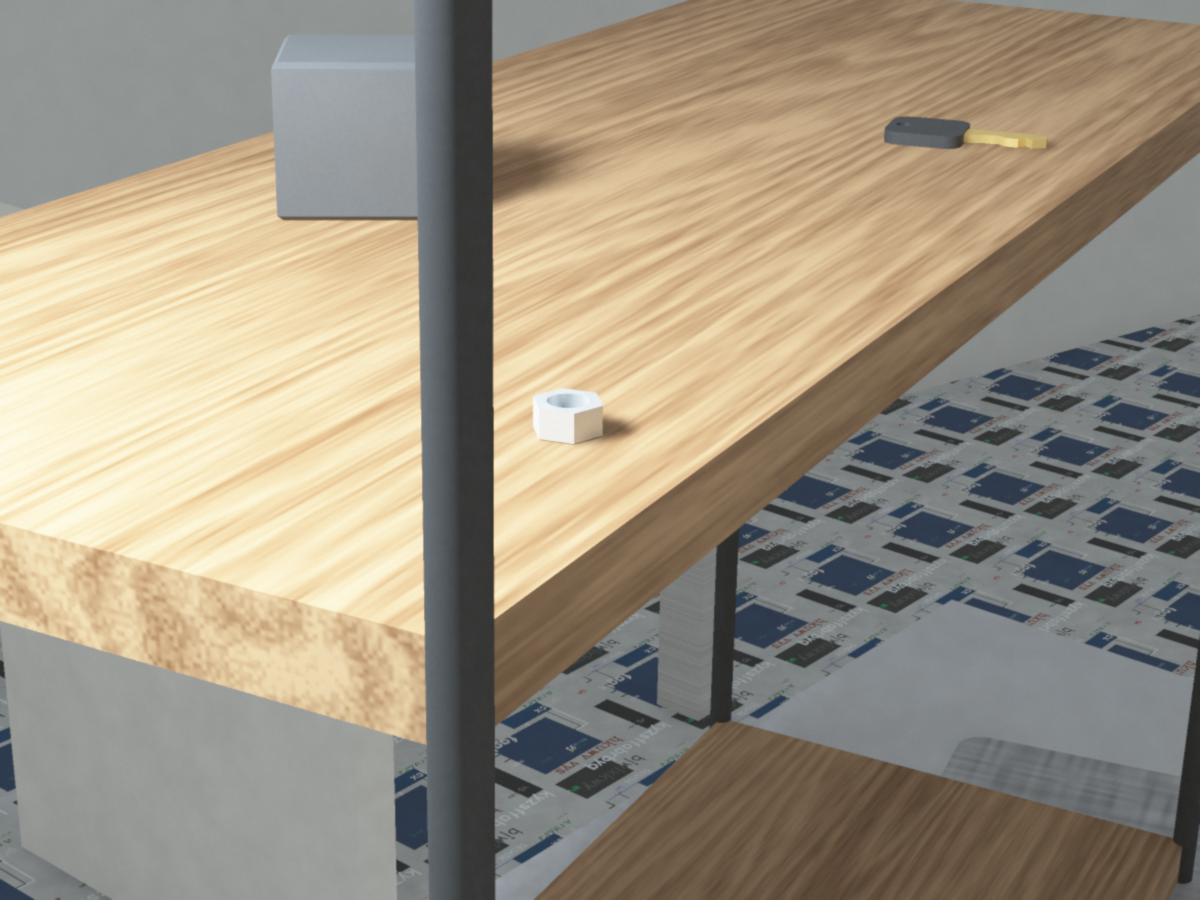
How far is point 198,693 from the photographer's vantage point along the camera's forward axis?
2134 millimetres

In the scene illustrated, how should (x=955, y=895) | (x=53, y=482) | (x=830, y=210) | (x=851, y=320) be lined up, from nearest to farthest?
(x=53, y=482) → (x=851, y=320) → (x=830, y=210) → (x=955, y=895)

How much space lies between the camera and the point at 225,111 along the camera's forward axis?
2.908 m

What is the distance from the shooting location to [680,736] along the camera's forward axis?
2722 millimetres

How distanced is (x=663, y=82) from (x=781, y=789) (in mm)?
313

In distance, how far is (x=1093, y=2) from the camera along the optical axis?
3.938m

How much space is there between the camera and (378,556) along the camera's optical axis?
10.88 inches

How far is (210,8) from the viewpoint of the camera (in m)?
2.849

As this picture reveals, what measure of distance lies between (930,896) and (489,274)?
52.4 cm

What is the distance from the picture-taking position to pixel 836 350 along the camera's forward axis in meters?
0.358

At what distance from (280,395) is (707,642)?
241.2 cm

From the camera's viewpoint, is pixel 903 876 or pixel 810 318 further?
pixel 903 876

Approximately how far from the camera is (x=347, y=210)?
42.8cm

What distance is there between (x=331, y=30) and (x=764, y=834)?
237.6cm

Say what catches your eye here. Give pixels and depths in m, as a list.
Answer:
- key [952, 134]: 0.497 m
- nut [567, 416]: 0.313 m

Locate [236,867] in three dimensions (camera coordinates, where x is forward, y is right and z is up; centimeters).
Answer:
(217.5, -37.2, -42.7)

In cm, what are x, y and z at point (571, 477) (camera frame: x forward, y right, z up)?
(30.3, -0.4, -0.4)
